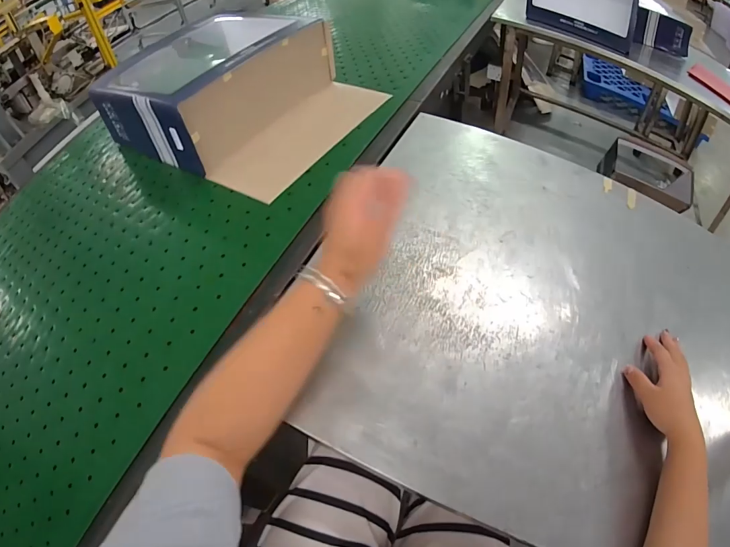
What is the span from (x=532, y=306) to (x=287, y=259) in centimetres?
33.8

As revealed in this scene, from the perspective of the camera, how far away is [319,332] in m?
0.391

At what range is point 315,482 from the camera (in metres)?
0.481

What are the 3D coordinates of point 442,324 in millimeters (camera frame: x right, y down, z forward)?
(96, 61, 504)

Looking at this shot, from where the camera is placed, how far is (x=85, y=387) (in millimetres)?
450

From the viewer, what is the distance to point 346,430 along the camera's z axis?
1.416 ft

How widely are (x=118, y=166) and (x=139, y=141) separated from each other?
81 mm

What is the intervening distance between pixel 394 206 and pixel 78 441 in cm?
48.3

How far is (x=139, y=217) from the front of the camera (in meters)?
0.640

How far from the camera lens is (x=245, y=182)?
0.660 meters

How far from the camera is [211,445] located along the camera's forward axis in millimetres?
349

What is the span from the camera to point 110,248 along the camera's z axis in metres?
0.600

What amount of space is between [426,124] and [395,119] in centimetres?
6.2

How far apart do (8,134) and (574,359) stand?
86.64 inches

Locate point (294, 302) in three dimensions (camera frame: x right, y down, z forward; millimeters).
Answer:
(-67, 27, 386)

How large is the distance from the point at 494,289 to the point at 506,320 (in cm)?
4.7

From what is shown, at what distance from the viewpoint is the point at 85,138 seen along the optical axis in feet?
2.848

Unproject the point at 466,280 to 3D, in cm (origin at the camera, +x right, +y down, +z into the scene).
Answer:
(13.6, 0.8, 54.1)

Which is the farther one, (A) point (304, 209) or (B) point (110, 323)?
(A) point (304, 209)
